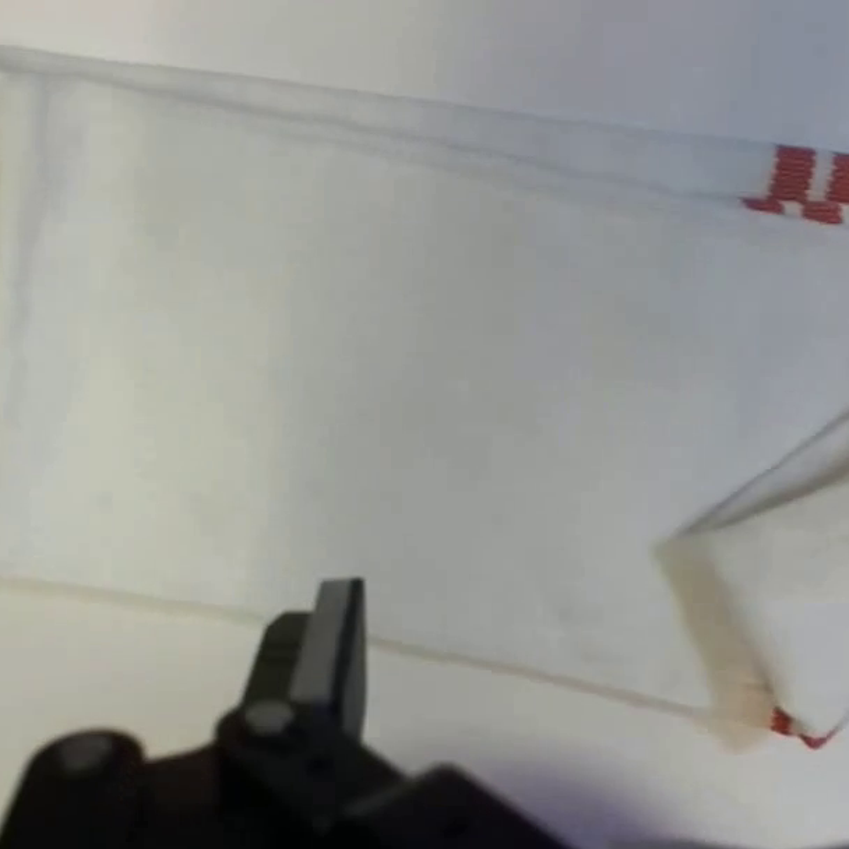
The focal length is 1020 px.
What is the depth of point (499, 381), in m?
0.291
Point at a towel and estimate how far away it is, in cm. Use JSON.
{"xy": [598, 379], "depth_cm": 28.7}
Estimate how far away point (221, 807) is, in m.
0.112
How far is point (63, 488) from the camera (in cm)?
32.0
